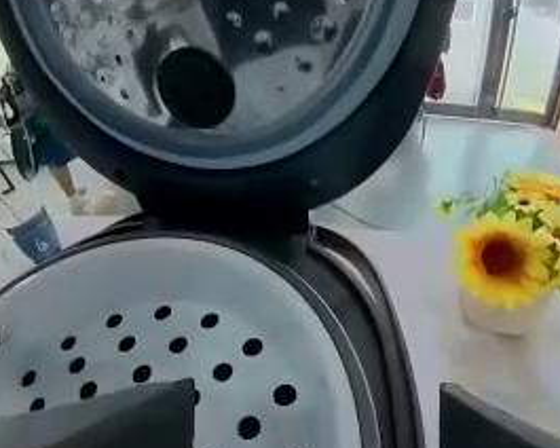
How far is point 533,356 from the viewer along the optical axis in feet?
0.885

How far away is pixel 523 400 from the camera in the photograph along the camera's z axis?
0.241 metres

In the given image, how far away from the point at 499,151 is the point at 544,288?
2.719m

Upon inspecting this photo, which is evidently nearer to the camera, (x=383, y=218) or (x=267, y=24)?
(x=267, y=24)

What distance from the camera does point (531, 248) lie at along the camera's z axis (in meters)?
0.230

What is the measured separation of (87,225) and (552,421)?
759mm

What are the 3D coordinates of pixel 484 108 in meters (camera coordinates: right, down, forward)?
(2.076, -1.211, 2.798)

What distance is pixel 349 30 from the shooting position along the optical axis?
0.118m

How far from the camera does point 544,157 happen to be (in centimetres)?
218.7

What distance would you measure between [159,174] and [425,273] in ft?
1.126

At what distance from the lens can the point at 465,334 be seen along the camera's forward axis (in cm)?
30.9

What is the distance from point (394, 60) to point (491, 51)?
3441mm

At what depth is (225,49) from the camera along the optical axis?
0.150 metres

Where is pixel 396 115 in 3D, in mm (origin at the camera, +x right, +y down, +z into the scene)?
(51, -49, 133)

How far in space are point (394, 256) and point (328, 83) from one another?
1.103 ft

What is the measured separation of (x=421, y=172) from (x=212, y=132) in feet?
7.278

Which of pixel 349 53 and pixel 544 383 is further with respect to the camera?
pixel 544 383

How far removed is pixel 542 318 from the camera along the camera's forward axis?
299 millimetres

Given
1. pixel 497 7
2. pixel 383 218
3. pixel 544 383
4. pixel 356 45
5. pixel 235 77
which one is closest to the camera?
pixel 356 45

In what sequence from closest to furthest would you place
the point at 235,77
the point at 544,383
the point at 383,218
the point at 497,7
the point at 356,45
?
1. the point at 356,45
2. the point at 235,77
3. the point at 544,383
4. the point at 383,218
5. the point at 497,7

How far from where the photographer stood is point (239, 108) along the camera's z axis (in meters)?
0.163

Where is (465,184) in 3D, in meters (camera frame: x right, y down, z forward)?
(1.253, -0.275, 1.946)

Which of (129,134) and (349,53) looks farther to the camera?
(129,134)
